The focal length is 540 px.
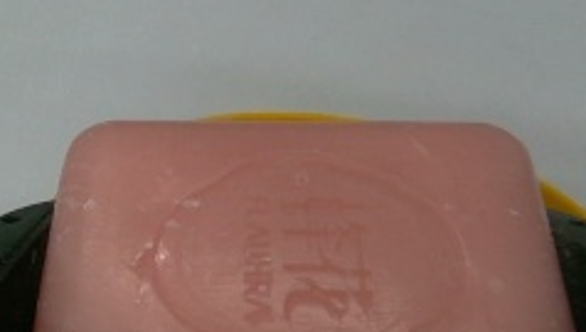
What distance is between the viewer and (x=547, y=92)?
0.18 meters

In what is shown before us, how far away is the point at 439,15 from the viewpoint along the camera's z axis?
0.20 metres

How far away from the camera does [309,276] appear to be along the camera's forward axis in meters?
0.07

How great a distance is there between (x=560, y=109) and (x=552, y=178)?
2.4 centimetres

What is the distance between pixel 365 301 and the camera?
74mm

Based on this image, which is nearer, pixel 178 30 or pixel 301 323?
pixel 301 323

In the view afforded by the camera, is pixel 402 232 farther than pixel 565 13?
No

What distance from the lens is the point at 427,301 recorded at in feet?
0.24

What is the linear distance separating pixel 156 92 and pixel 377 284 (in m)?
0.14

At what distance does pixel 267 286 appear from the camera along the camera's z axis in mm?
73

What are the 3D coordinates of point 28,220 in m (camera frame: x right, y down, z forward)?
(-0.044, 0.009, 0.085)

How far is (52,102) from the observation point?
19.7cm

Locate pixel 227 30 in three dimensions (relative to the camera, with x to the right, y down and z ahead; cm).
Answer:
(-2.5, -5.0, 20.4)

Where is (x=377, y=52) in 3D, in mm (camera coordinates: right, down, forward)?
(29, -39, 195)

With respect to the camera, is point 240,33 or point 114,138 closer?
point 114,138

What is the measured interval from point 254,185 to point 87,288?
0.03 m

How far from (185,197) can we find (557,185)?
0.430ft

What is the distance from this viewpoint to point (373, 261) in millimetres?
77

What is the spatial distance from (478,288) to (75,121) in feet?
0.53

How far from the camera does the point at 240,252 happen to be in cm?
7.6
